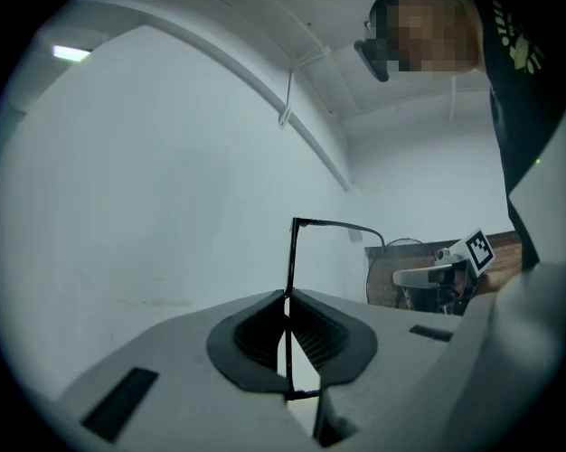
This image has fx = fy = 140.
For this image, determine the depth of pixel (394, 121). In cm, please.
136.7 centimetres
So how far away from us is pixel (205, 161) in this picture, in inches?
16.2 inches
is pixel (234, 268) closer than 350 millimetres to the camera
no
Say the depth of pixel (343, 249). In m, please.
1.352 metres
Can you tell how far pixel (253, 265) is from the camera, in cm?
52.9 centimetres
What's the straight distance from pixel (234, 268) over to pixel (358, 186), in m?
1.870 metres
